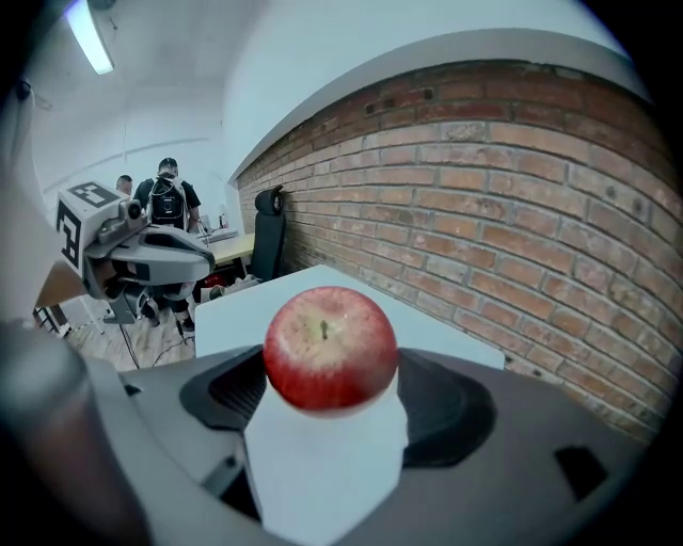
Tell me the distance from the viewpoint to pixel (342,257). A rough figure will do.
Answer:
About 71 centimetres from the camera.
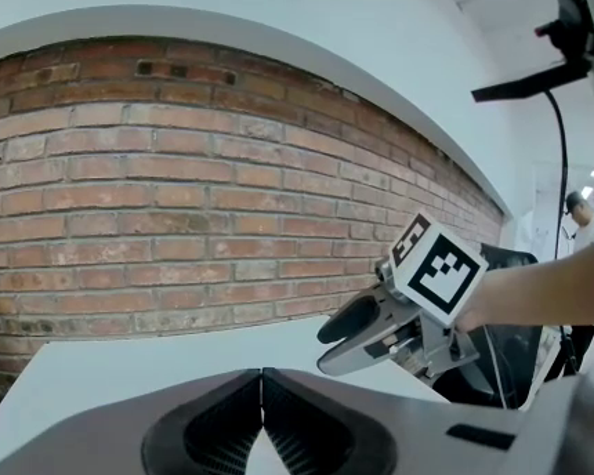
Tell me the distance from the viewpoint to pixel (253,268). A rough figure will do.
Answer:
About 52 centimetres from the camera.
